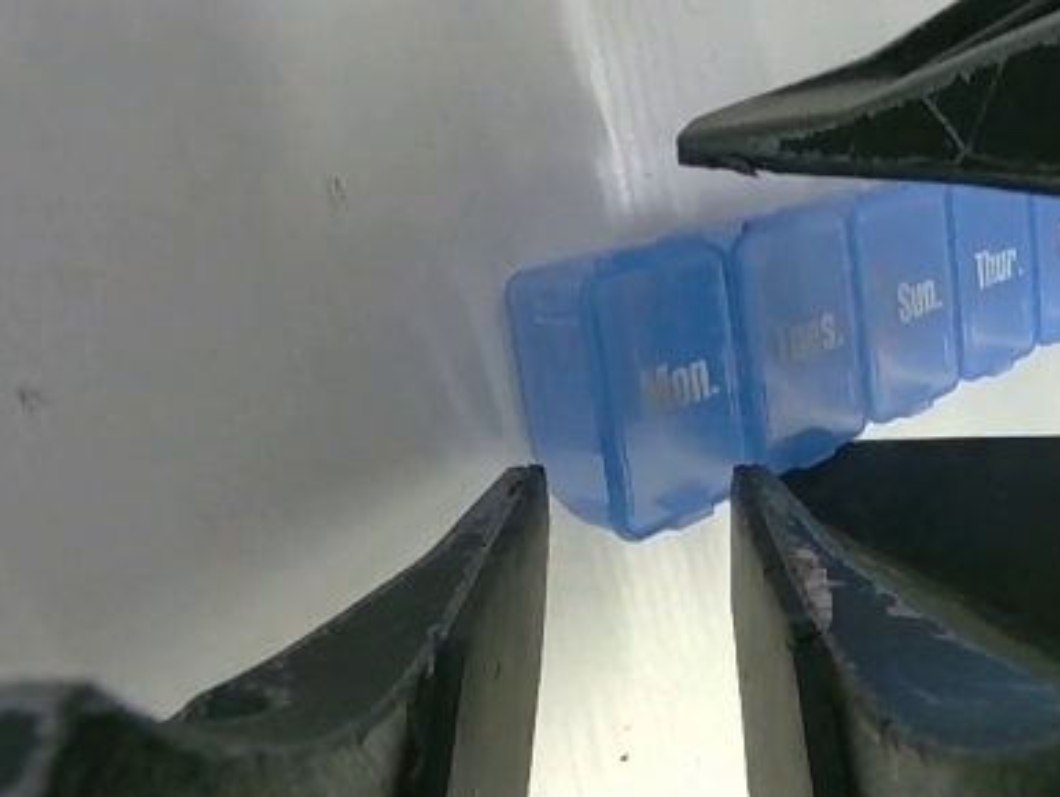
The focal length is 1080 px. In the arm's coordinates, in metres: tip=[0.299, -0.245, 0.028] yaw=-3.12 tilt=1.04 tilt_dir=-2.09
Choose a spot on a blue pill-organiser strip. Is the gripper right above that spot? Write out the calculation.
Blue pill-organiser strip: pixel (693, 355)
Going straight down, the gripper lands at: (634, 485)
Error right in the image ≈ 0.007 m
Error up in the image ≈ 0.018 m
Image right, in the arm's axes = (cos(yaw), sin(yaw)) = (cos(-3.12), sin(-3.12)) = (-1.000, -0.022)
Image up, in the arm's axes = (-sin(yaw), cos(yaw)) = (0.022, -1.000)
Move = error right · image right + error up · image up = 0.007 · (-1.000, -0.022) + 0.018 · (0.022, -1.000) = (-0.007, -0.018) m
Goal = tip + move = (0.299, -0.245) + (-0.007, -0.018) = (0.292, -0.263) m
Distance to move = √((-0.007)² + (-0.018)²) = 0.019 m
Lined up (within 0.02 m)? 0.019 < 0.02, so yes
